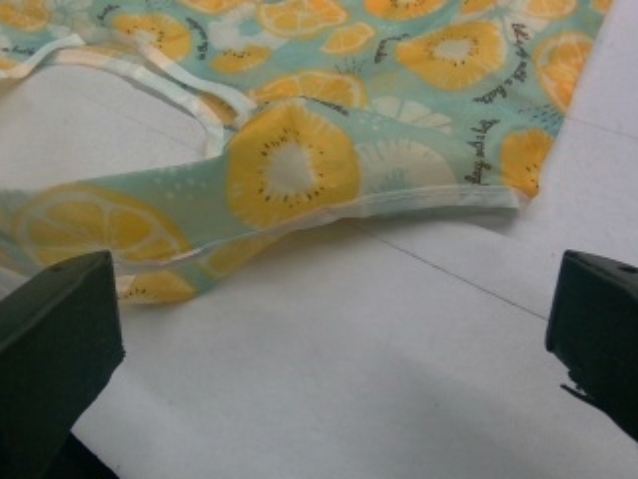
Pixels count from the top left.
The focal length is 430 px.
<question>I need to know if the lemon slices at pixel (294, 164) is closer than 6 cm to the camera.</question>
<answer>No</answer>
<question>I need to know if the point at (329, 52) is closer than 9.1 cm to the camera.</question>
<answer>No</answer>
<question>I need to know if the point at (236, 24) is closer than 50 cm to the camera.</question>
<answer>Yes</answer>
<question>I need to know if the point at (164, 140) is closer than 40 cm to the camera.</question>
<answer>Yes</answer>
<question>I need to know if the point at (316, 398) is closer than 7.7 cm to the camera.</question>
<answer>No</answer>
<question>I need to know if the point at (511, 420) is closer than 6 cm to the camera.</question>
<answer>No</answer>
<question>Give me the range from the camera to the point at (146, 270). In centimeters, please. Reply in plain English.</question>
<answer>Somewhere near 13.3 cm.</answer>
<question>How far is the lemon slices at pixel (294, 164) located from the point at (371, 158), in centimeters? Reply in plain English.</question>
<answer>2.8 cm</answer>
